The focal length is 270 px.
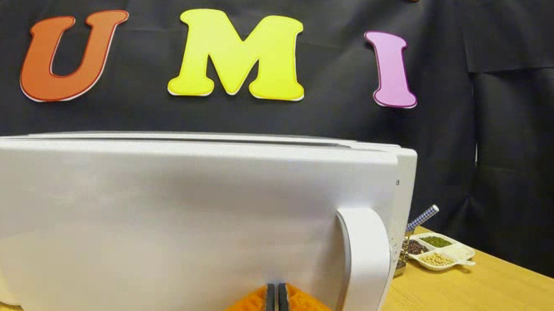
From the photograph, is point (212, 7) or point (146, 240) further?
point (212, 7)

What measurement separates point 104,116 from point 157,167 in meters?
0.51

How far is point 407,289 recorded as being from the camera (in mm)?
312

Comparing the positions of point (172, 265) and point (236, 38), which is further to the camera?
point (236, 38)

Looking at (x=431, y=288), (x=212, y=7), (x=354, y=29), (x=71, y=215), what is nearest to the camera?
(x=71, y=215)

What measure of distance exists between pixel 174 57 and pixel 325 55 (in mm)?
379

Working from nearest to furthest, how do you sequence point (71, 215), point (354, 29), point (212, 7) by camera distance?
point (71, 215), point (212, 7), point (354, 29)

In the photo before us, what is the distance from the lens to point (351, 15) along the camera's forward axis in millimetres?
674

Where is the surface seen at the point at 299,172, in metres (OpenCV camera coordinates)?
(0.012, 0.010, 0.142)

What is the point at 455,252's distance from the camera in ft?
1.28

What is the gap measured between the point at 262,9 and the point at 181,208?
67.4 cm

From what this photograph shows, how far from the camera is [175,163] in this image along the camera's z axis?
129 mm

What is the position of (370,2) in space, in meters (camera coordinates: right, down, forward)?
(0.294, -0.566, 0.691)

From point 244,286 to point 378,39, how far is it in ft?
2.60

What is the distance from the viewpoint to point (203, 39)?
570 millimetres

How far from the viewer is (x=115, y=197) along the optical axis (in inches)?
4.86

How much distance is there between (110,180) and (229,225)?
7.1 cm

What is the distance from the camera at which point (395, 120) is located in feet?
2.28

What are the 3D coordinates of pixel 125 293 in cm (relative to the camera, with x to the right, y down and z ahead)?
(-9.8, 9.7, 12.8)

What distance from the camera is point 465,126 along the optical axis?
0.75 metres

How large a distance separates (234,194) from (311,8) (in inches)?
28.48

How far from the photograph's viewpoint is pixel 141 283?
0.13m

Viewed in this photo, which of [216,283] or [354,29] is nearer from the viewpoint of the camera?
[216,283]
